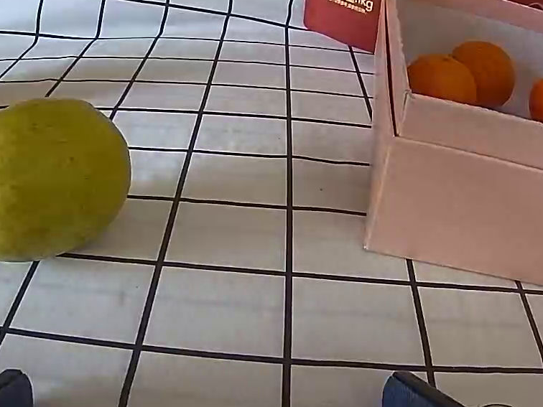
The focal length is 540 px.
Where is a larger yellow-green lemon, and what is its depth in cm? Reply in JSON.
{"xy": [39, 179], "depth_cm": 16.3}
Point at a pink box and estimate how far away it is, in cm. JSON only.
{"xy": [493, 192], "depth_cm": 16.7}
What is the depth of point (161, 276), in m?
0.191
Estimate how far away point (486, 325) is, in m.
0.172
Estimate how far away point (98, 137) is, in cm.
17.4
